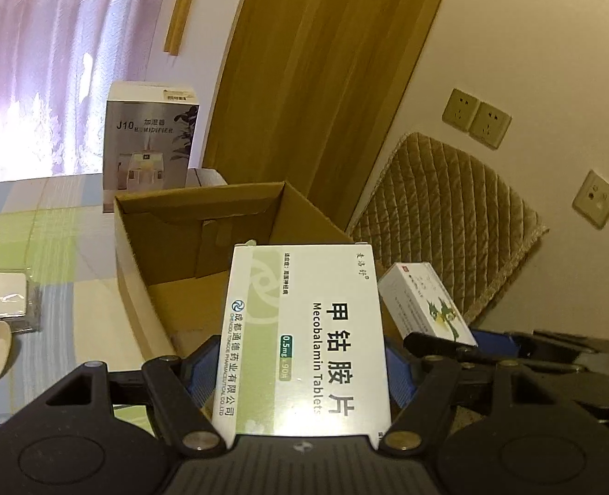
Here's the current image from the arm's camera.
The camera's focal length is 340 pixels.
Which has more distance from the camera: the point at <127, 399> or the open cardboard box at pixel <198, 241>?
The open cardboard box at pixel <198, 241>
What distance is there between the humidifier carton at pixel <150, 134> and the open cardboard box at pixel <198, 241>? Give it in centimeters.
18.2 centimeters
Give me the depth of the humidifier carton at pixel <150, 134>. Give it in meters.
0.434 meters
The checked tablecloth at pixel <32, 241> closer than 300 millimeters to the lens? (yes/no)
No
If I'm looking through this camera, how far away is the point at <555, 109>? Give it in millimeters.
541 millimeters
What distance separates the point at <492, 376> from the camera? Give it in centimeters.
8.3 centimeters
